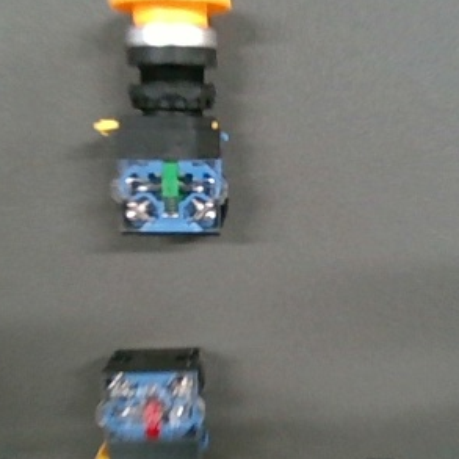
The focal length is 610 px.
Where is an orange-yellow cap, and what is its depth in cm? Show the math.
Location: (154, 0)
Opposite edges: (108, 1), (230, 3)
Apparent span = √((230 - 108)² + (3 - 1)²) = 122 px
True span ≈ 3.7 cm
Distance from the camera = focal length · true span / apparent span = 610 · 3.7 / 122 = 18.5 cm
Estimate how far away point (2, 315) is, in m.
0.229
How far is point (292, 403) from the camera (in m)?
0.235
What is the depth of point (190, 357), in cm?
22.2
